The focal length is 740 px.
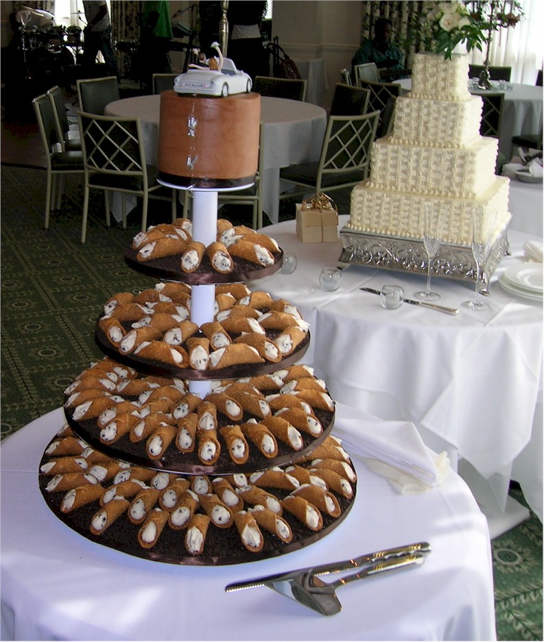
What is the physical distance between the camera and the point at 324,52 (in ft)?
33.2

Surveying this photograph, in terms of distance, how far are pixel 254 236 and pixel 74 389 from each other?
0.46 metres

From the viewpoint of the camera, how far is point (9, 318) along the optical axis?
4105mm

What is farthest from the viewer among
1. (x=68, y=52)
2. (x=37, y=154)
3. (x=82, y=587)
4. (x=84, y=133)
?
(x=68, y=52)

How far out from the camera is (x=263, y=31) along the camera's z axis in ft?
35.5

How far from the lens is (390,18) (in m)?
9.63

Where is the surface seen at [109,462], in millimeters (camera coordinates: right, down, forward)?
(-320, 280, 1453)

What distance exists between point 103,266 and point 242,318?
3.66m

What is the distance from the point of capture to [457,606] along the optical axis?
4.03ft

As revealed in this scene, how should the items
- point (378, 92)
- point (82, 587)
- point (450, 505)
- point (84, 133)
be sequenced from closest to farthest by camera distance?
point (82, 587), point (450, 505), point (84, 133), point (378, 92)

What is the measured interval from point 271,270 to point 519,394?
118 centimetres

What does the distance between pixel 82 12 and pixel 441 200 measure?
15148mm

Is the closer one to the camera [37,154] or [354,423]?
[354,423]

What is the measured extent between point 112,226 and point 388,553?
4912 mm

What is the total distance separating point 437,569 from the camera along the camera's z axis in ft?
4.16

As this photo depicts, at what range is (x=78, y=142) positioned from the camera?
631 centimetres

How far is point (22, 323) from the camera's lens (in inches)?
159

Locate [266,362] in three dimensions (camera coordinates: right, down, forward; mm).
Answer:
(-10, 73, 1306)

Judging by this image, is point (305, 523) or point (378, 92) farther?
point (378, 92)

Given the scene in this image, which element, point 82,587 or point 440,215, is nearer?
point 82,587

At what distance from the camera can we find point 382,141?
247 cm

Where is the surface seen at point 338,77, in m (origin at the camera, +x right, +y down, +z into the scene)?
(0.93, -3.40, 10.27)

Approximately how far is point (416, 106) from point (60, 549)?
1.76 meters
